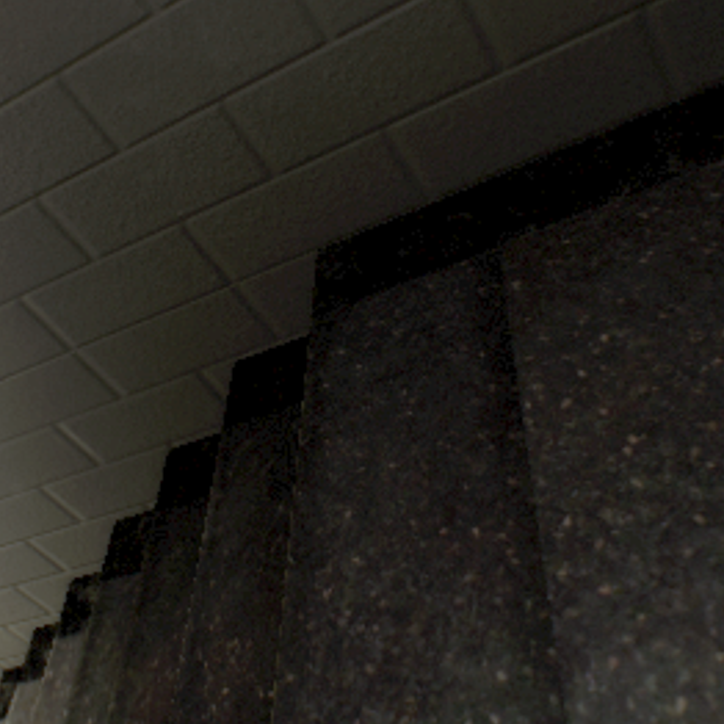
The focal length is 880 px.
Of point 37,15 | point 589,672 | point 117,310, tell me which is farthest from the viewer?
point 117,310

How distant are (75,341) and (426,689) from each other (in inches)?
43.1

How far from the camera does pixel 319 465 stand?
1.22m

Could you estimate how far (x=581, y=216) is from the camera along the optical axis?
1.28 metres

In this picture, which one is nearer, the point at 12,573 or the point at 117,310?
the point at 117,310

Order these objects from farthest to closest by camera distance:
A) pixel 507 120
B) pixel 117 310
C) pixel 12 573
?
pixel 12 573 > pixel 117 310 > pixel 507 120

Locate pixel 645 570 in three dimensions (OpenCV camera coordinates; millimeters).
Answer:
(267, 195, 921)

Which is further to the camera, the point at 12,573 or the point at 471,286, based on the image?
the point at 12,573

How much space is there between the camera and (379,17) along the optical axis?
4.08 ft

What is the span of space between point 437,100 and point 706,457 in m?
0.66

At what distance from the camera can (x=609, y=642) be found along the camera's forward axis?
895mm

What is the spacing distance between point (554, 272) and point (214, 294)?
26.7 inches

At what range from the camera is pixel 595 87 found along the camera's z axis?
1324 mm

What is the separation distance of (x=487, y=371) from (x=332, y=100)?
0.49 m

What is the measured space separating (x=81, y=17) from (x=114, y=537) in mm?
1345

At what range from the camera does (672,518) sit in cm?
94

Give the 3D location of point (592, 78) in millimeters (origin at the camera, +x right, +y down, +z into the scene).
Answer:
(335, -425, 1314)

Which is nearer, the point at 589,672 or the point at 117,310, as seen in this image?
the point at 589,672

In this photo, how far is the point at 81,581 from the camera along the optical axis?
242cm

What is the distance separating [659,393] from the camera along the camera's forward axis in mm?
1039

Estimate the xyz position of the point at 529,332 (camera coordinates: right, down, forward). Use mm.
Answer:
(212, -45, 1192)

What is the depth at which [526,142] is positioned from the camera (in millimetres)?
1396

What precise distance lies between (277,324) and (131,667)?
26.9 inches
